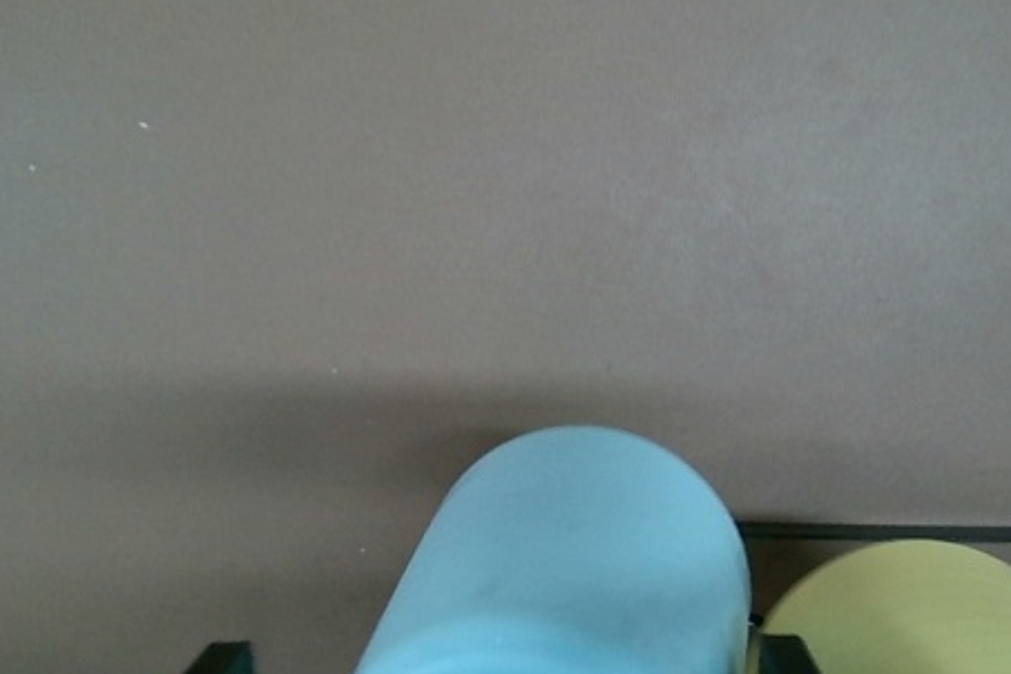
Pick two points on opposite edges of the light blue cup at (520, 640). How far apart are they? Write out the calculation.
Real size ≈ 6.8 cm
Edge pixels: (371, 640), (744, 640)
Apparent size = 744 - 371 = 373 px
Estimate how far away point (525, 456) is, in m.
0.196
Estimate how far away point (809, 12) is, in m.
0.270
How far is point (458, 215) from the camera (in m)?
0.276
